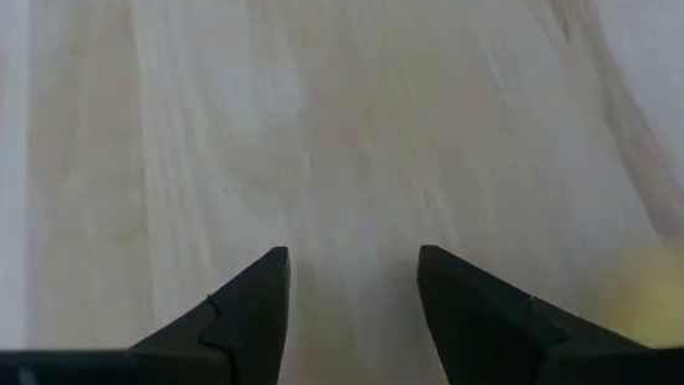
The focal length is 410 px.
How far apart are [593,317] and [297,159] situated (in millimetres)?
90

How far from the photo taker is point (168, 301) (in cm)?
12.0

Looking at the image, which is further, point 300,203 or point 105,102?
point 105,102

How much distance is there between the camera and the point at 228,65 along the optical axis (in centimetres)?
14.1

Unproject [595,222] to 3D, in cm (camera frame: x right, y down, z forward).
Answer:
(6.6, 0.8, 10.8)

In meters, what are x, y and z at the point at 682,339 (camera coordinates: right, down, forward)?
(0.080, 0.035, 0.098)

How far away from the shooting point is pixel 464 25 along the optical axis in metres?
0.130

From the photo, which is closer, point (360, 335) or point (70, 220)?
point (360, 335)

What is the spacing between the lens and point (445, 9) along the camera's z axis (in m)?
0.133

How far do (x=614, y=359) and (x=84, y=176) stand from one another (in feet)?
0.506

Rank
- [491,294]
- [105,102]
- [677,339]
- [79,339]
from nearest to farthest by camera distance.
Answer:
[491,294]
[677,339]
[79,339]
[105,102]

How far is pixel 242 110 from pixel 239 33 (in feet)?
0.103

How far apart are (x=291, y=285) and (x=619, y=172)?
94 mm

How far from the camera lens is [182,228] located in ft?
0.414

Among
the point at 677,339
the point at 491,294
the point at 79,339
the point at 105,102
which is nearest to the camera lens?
the point at 491,294

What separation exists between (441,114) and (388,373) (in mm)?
75

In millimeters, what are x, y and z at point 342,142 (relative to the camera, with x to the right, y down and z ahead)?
(0, -15, 126)

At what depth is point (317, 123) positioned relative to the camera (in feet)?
0.423

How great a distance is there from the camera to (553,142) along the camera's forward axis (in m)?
0.116

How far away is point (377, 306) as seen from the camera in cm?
11.1

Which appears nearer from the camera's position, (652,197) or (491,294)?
(491,294)

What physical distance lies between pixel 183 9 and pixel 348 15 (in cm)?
6.5

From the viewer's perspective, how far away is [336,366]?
4.26 inches
